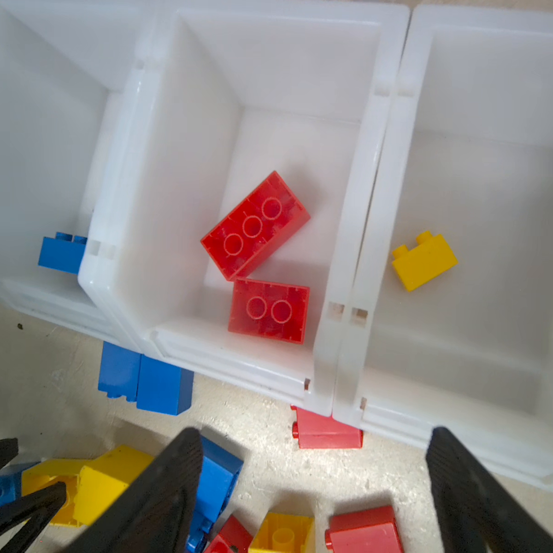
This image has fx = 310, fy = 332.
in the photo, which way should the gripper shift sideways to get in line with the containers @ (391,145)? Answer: Right
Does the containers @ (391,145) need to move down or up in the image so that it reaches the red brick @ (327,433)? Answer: Down
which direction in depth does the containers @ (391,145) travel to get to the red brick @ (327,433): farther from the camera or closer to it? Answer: Farther
